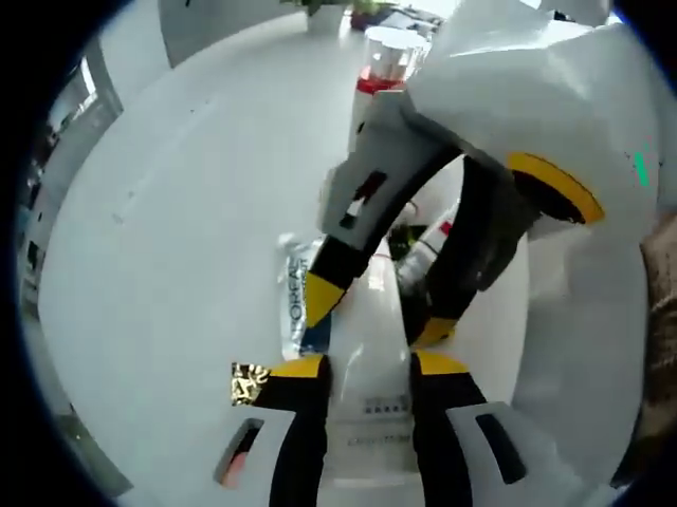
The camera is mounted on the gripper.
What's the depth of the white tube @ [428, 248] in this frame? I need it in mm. Around 188 mm.
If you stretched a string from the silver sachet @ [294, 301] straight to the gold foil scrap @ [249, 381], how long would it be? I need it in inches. Around 3.4 in.
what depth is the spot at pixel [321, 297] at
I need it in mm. Around 116 mm.
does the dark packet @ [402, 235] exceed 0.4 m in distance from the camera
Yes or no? No.
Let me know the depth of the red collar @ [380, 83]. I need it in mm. Around 118 mm.
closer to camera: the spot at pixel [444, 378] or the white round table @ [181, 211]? The spot at pixel [444, 378].
